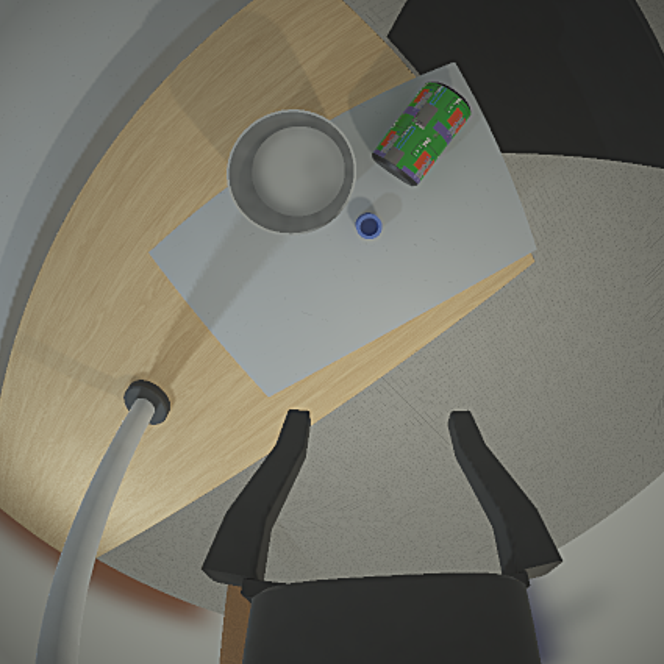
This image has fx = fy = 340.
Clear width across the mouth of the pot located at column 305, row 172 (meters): 0.124 m
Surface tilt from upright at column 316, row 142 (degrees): 89°
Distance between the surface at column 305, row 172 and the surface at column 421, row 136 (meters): 0.150 m
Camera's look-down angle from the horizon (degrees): 62°
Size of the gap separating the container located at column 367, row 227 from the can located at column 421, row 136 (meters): 0.056 m
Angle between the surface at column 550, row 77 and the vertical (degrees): 0°
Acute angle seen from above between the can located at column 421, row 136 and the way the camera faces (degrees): 36°
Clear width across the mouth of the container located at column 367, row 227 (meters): 0.023 m
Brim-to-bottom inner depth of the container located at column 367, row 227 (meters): 0.015 m
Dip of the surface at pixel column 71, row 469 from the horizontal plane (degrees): 0°
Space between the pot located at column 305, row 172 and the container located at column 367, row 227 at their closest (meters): 0.035 m
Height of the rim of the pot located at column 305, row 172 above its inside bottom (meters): 0.097 m
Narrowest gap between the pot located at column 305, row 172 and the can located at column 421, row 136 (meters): 0.027 m
